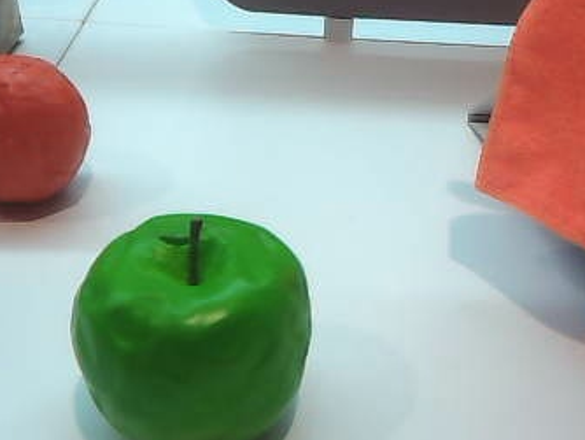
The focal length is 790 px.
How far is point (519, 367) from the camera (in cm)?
32.8
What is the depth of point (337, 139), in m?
0.493
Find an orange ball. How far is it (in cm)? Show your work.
Position in the image: (7, 120)
Endpoints: (7, 55), (7, 200)
Span in pixels = 200 − 55 = 145 px
True span ≈ 6.9 cm
Depth = focal length × true span / span in pixels = 790 × 6.9 / 145 = 37.6 cm
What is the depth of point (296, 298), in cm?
26.4
